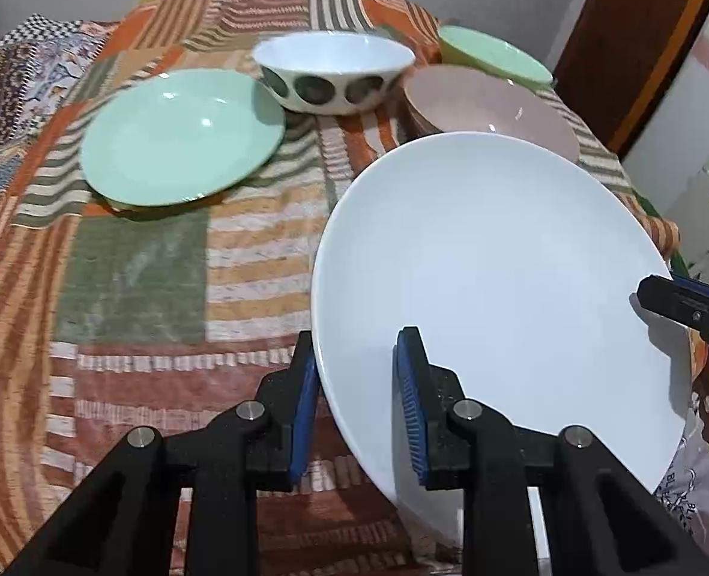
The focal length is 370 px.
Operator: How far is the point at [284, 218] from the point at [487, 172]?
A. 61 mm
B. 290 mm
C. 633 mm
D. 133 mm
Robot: D
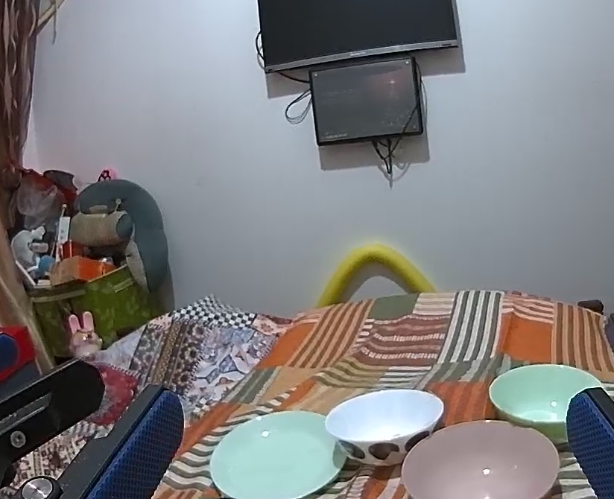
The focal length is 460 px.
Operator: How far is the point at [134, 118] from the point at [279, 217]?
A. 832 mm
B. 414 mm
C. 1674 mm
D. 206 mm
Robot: A
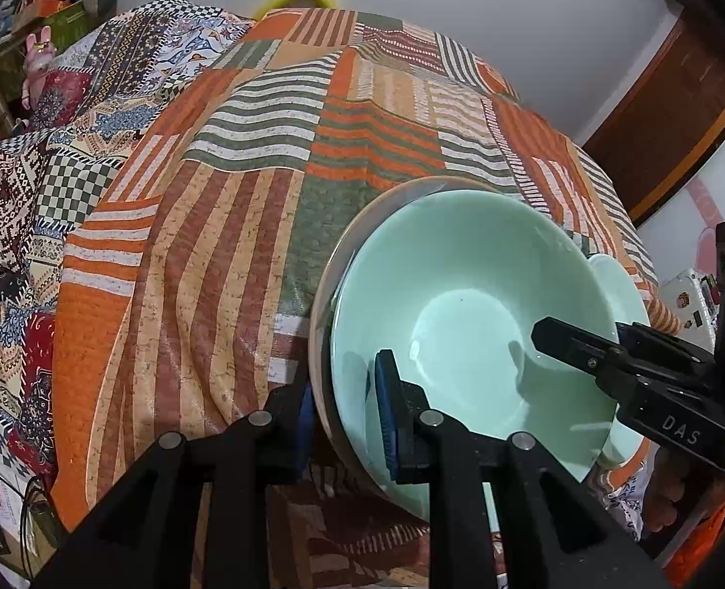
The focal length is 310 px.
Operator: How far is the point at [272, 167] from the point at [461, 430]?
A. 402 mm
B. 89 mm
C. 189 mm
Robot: C
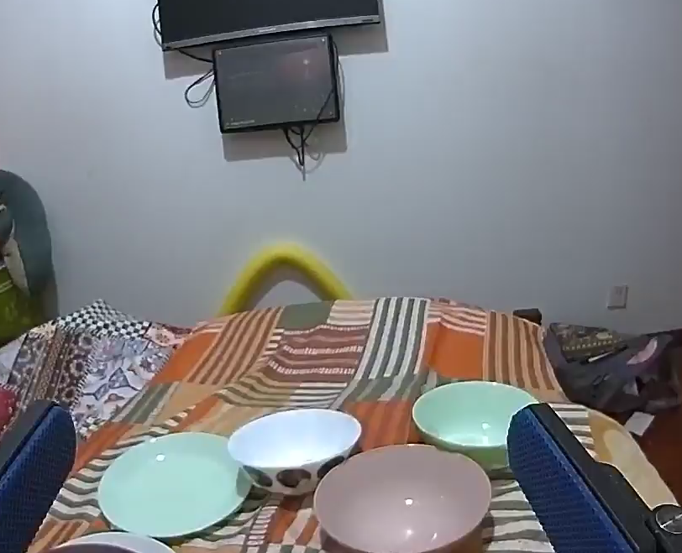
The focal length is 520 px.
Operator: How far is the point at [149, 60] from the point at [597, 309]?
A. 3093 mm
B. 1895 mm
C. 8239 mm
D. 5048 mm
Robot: B
